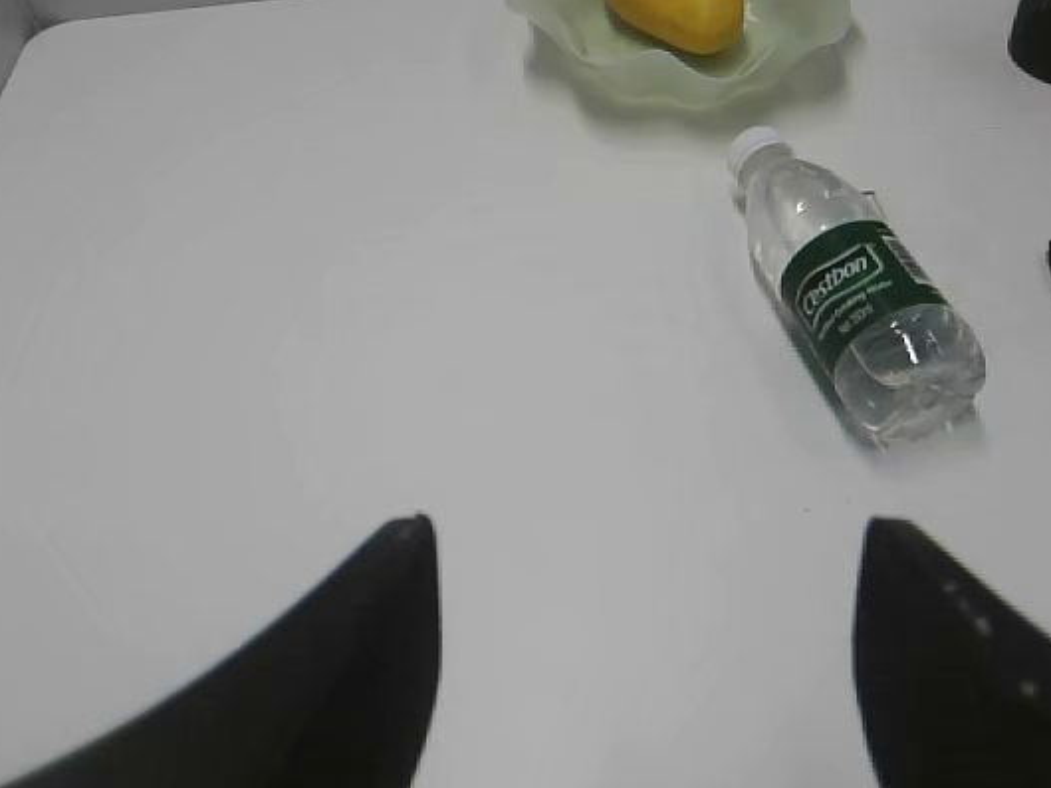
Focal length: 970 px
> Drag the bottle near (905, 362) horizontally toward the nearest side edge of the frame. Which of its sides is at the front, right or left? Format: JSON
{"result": "right"}
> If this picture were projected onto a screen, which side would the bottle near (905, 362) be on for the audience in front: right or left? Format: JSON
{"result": "right"}
